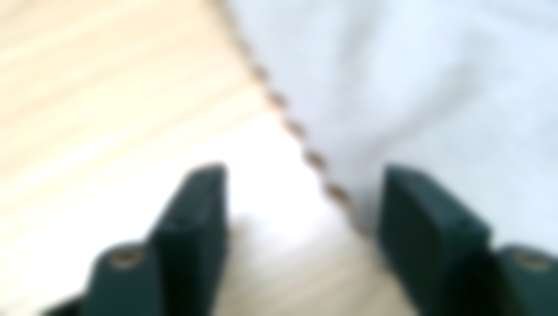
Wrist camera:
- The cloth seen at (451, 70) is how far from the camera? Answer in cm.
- ~14.0 cm.
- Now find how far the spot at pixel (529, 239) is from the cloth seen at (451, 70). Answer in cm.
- ~6.5 cm.
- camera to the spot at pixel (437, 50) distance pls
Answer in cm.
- ~14.5 cm.
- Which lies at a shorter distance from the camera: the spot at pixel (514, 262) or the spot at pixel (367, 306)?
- The spot at pixel (514, 262).
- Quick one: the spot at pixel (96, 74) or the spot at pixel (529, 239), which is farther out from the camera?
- The spot at pixel (96, 74).
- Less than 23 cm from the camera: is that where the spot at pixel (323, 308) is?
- Yes.
